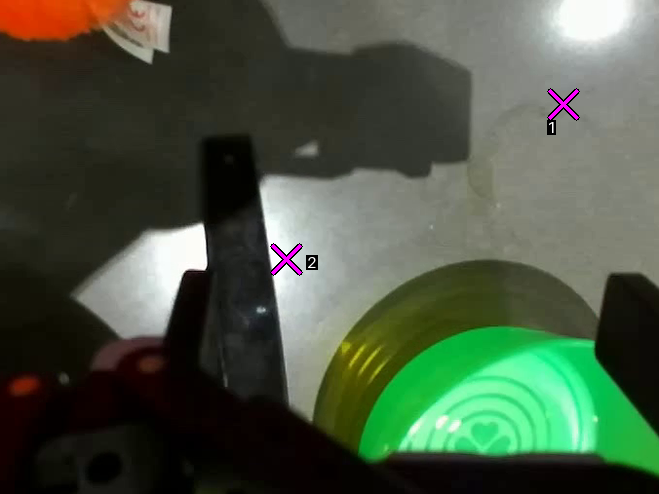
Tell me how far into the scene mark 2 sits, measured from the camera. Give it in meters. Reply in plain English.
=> I'd estimate 0.245 m.
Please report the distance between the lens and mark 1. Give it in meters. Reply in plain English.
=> It's about 0.259 m away.
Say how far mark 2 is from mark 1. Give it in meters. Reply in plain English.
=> Roughly 0.113 m in a straight line.
